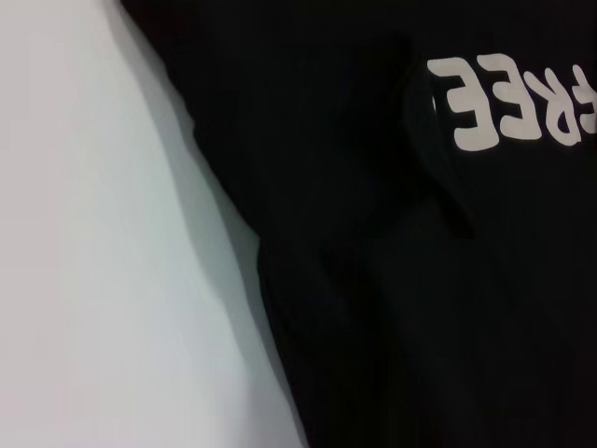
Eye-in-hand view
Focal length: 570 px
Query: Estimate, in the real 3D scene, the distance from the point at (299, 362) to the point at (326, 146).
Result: 0.092 metres
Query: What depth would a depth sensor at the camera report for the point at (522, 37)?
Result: 0.348 metres
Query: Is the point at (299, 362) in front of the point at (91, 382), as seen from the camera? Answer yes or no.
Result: no
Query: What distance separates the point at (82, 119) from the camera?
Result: 0.210 metres
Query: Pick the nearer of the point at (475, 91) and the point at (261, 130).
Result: the point at (261, 130)
